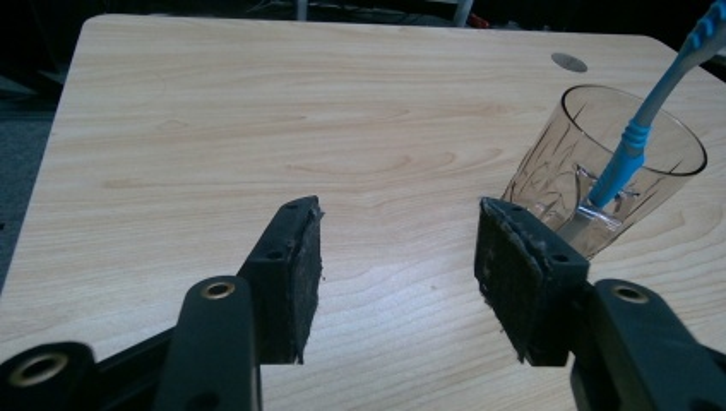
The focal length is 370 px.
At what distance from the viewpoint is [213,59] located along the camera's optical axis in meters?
0.347

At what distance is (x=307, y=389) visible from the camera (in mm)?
180

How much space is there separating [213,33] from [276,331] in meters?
0.387

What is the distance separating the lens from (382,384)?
7.38 inches

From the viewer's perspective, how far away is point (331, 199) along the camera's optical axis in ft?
0.855

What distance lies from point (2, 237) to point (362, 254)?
985mm

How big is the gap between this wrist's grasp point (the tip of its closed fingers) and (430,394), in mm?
118

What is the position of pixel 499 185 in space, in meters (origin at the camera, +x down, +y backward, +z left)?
(-0.016, -0.303, -0.111)

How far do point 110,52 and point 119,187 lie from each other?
0.552 feet

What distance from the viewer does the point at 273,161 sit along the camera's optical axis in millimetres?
274

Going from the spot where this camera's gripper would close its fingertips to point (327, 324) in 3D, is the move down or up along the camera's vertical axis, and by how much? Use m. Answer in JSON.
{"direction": "down", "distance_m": 0.057}

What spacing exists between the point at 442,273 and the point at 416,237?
0.030 metres

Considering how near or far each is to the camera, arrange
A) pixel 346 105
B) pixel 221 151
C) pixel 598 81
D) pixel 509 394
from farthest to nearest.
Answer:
pixel 598 81
pixel 346 105
pixel 221 151
pixel 509 394

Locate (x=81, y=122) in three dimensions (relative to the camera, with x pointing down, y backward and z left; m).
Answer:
(-0.060, -0.266, 0.203)

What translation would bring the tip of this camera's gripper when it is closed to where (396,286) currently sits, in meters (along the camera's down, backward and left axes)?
(0.041, -0.111, -0.010)

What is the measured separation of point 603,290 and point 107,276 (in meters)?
0.224

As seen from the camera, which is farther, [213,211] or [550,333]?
[213,211]

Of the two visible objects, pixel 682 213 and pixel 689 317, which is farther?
pixel 682 213

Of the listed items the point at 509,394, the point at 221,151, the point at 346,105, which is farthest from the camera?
the point at 346,105

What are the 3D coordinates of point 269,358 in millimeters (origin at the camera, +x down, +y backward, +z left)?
(32, -77, 20)

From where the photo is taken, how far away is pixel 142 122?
27.7 centimetres

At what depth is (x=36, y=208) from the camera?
0.216m

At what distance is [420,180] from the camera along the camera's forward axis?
0.950ft

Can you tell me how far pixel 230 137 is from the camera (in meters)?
0.283

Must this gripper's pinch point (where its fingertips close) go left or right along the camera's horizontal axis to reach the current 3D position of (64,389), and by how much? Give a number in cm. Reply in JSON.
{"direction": "left", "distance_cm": 4.9}

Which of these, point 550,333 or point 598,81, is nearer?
point 550,333

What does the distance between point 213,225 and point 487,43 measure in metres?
0.421
